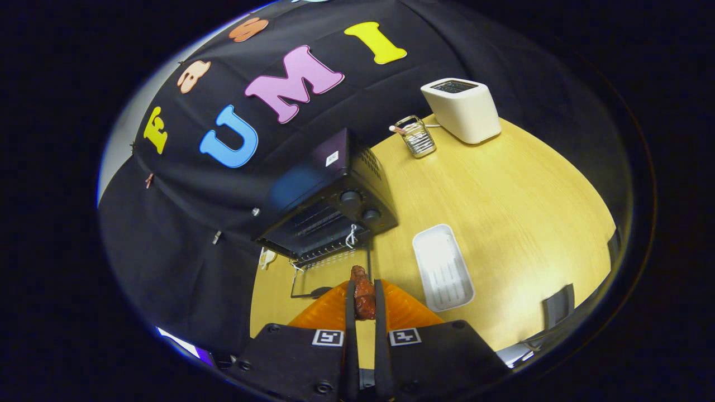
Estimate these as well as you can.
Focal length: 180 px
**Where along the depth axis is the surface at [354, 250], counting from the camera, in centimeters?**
Around 42.3 cm.

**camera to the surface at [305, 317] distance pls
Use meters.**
The surface at [305, 317] sits about 0.081 m away.

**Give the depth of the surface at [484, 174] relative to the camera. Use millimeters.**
322 mm.

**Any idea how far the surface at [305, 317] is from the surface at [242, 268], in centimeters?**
About 106.0 cm.

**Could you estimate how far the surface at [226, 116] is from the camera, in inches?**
Depth: 21.7 in.

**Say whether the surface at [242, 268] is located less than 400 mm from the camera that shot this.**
nope

